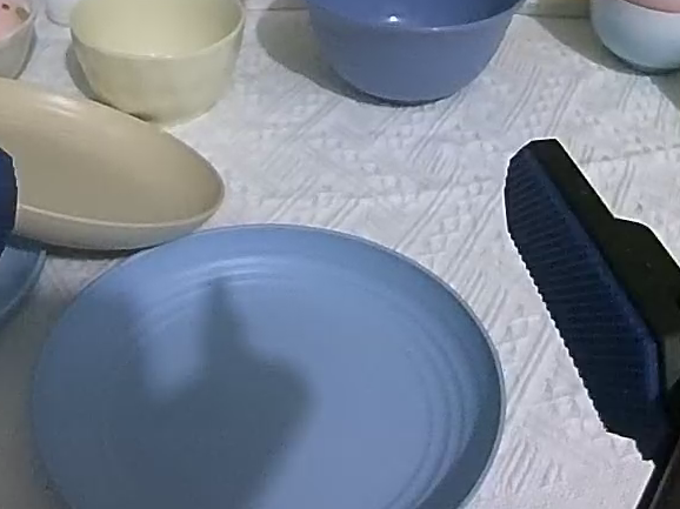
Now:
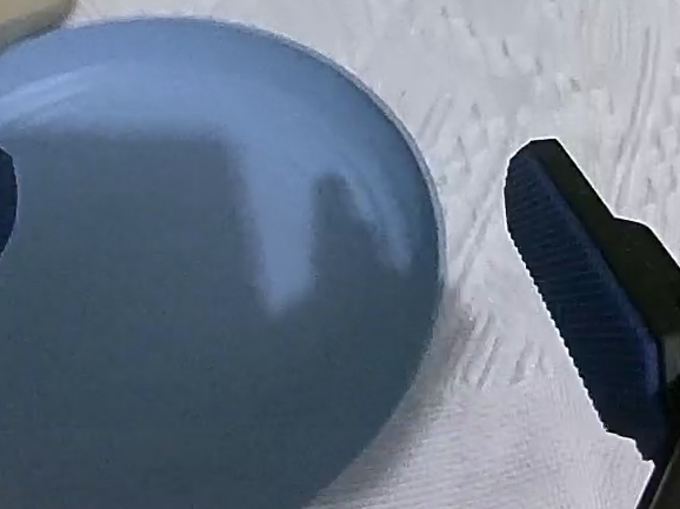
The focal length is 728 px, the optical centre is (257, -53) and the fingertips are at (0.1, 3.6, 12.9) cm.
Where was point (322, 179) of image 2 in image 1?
[415, 352]
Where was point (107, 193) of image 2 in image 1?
[253, 353]
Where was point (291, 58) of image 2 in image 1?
[392, 263]
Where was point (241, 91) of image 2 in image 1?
[356, 287]
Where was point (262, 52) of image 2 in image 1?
[370, 257]
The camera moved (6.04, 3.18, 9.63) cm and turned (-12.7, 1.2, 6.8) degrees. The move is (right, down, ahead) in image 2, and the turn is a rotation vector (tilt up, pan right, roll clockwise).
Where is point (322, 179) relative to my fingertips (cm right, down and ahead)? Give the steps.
Same point in image 1: (415, 352)
Lens distortion: too large to triangulate
Estimated depth ≈ 22.0 cm
Right of the camera ≈ 2.0 cm
Down from the camera ≈ 7.3 cm
From the fingertips = (right, down, depth) - fingertips = (2.0, 7.3, 22.0) - (0.1, 3.6, 12.9) = (1.9, 3.7, 9.1) cm
Between the fingers? no
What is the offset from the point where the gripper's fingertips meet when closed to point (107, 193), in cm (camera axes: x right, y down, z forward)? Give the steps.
Same point in image 1: (253, 353)
Lens distortion: too large to triangulate
Estimated depth ≈ 22.9 cm
Right of the camera ≈ -5.0 cm
Down from the camera ≈ 8.2 cm
From the fingertips = (right, down, depth) - fingertips = (-5.0, 8.2, 22.9) - (0.1, 3.6, 12.9) = (-5.1, 4.6, 10.0) cm
Between the fingers? no
